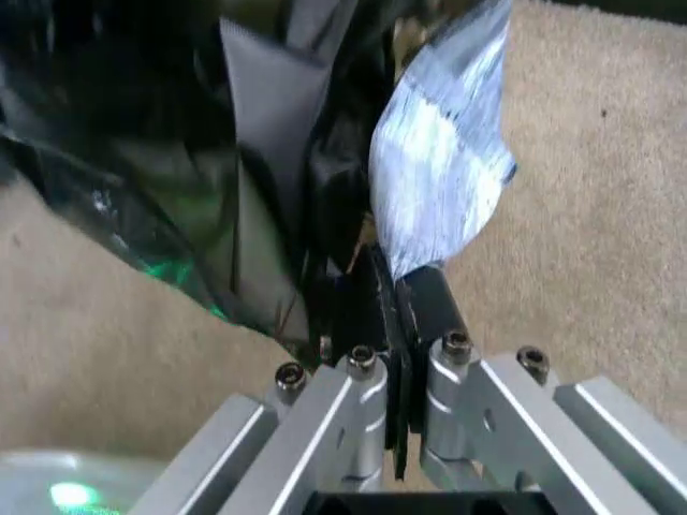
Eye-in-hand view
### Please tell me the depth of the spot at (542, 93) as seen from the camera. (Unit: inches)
19.6in

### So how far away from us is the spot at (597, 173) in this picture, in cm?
46.6cm

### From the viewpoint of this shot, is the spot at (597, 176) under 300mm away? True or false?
False

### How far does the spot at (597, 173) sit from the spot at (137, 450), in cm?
61.3cm

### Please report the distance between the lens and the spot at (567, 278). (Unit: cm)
42.6cm

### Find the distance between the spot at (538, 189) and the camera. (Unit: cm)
45.9cm

